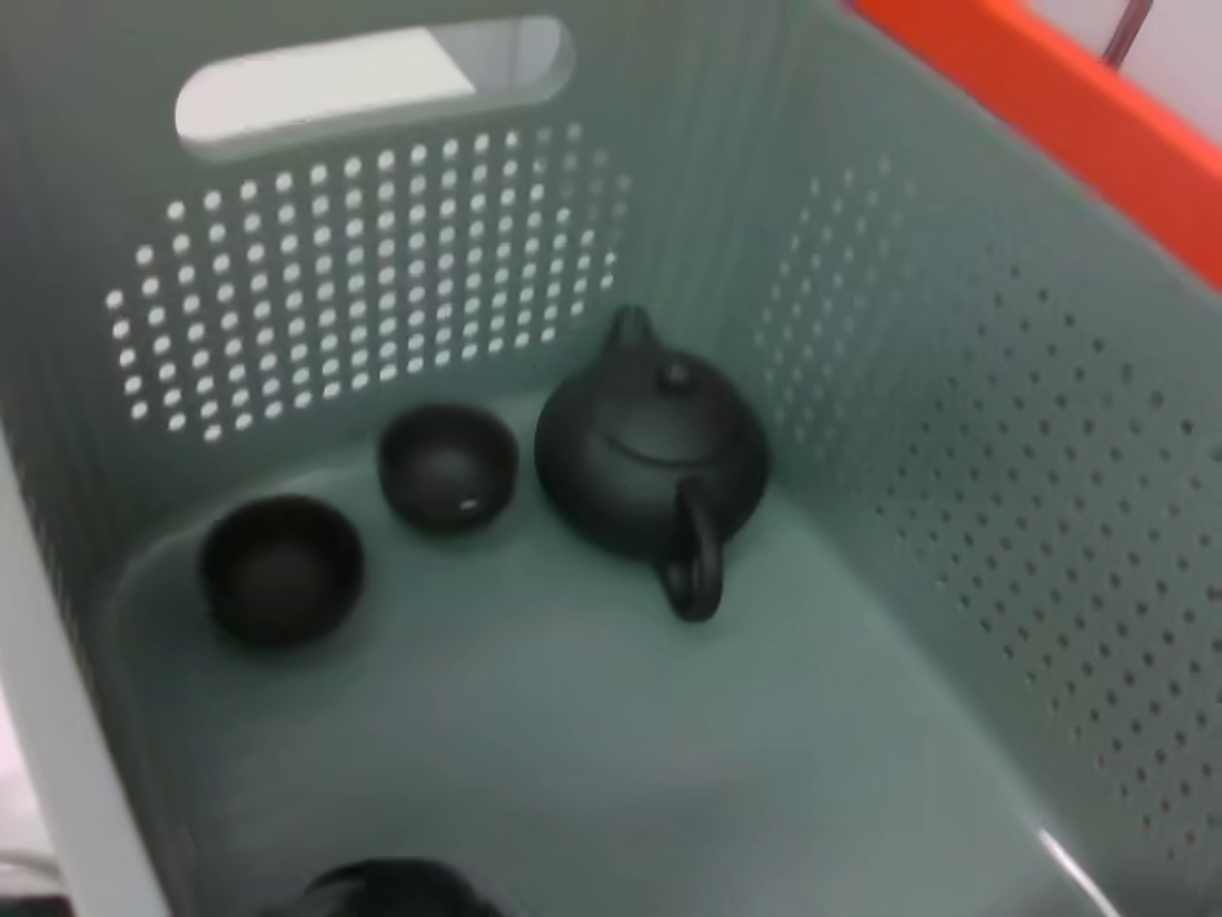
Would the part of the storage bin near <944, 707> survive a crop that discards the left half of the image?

yes

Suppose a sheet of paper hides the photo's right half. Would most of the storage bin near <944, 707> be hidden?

yes

